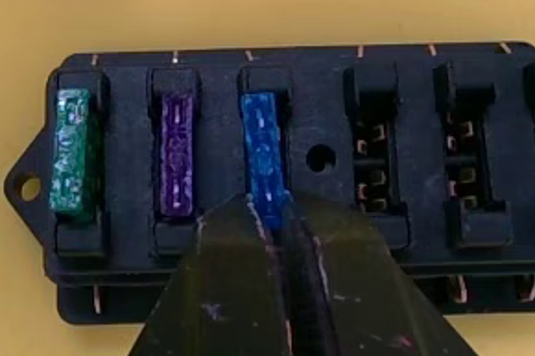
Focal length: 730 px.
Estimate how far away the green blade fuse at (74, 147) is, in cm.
13.2
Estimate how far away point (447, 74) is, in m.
0.133
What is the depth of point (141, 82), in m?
0.138
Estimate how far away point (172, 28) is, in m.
0.155
